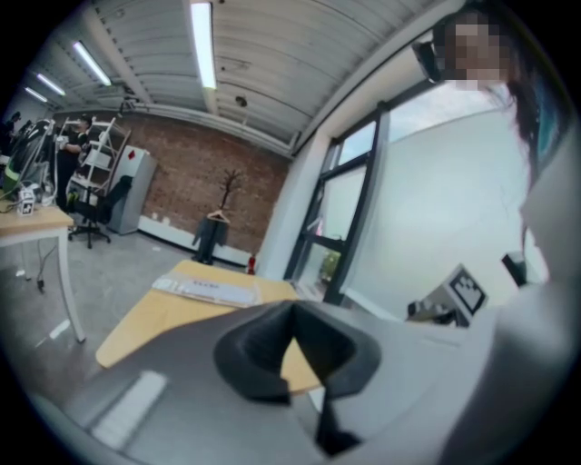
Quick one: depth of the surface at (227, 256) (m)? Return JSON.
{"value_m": 2.513}
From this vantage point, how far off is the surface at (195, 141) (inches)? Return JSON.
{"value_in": 82.0}
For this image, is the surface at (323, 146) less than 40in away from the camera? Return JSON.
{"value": false}
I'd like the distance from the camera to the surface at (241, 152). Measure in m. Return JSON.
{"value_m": 2.413}
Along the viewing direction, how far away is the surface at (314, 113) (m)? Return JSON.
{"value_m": 1.721}
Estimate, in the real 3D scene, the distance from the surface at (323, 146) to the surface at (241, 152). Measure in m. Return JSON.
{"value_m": 1.650}
